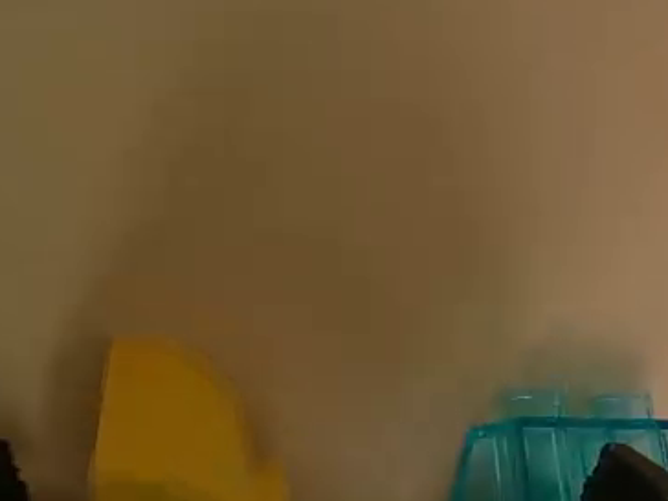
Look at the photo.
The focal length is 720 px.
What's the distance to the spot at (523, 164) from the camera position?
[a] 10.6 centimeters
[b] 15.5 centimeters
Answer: a
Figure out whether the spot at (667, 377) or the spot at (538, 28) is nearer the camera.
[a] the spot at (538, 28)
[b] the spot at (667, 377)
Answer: a
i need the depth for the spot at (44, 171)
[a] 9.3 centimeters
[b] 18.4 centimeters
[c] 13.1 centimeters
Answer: a
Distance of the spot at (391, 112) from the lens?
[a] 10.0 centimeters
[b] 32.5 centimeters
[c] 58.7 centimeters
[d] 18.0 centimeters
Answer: a
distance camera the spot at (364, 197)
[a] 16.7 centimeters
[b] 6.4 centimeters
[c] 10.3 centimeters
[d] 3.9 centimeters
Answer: c
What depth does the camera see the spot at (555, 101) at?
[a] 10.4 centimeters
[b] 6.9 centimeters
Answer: a
